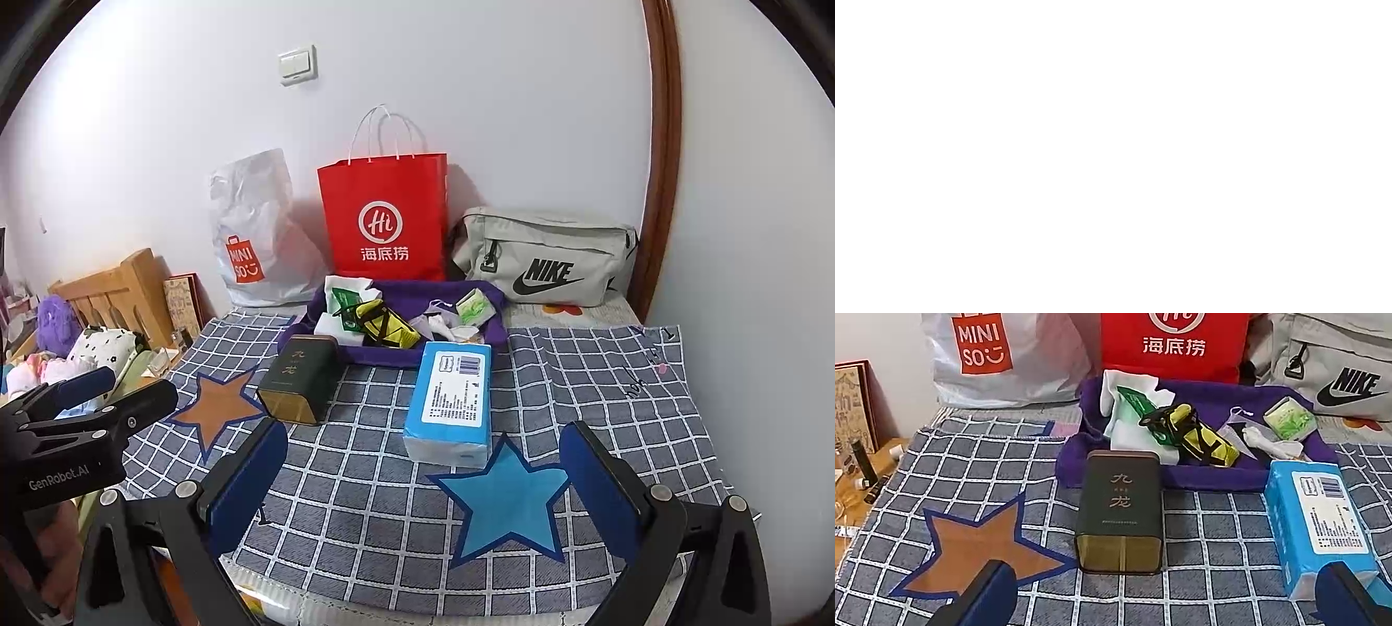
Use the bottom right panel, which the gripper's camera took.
The estimated length of the dark green tea tin at (x=1118, y=512) is 0.131 m.
Taking depth into account, the green tissue pack at (x=1289, y=419) and the purple cloth tray at (x=1261, y=398) are 0.087 m apart.
The depth of the green tissue pack at (x=1289, y=419) is 0.545 m.
The depth of the blue tissue pack at (x=1317, y=525) is 0.365 m.
